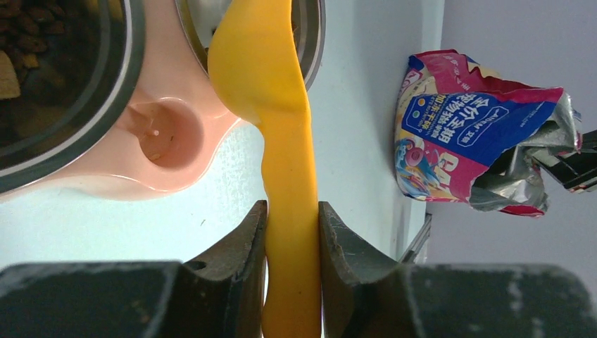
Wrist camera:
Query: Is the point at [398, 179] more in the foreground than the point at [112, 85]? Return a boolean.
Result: False
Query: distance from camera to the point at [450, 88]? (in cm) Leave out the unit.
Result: 49.5
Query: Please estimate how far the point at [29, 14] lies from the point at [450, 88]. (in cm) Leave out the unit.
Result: 52.1
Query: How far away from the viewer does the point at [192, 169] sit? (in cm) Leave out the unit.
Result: 16.2
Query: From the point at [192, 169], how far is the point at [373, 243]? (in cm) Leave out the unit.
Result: 47.6
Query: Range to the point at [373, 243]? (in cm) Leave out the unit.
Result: 57.2
